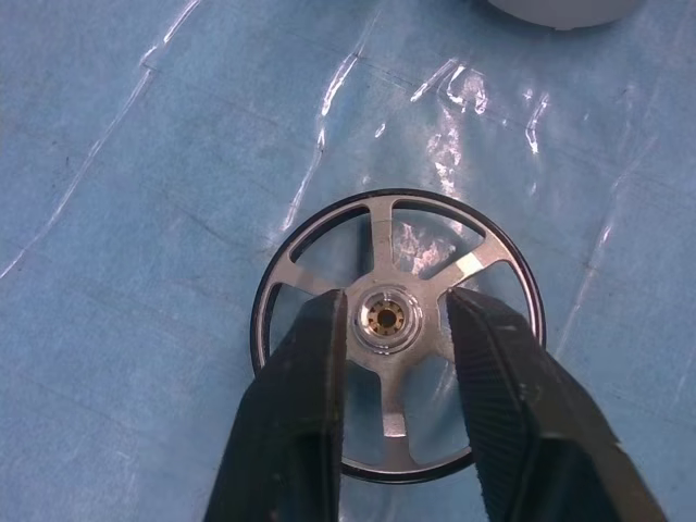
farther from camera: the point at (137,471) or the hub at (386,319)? The point at (137,471)
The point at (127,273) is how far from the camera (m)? 0.153 metres
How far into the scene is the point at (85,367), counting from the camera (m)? 0.149 metres
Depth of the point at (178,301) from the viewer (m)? 0.152 metres
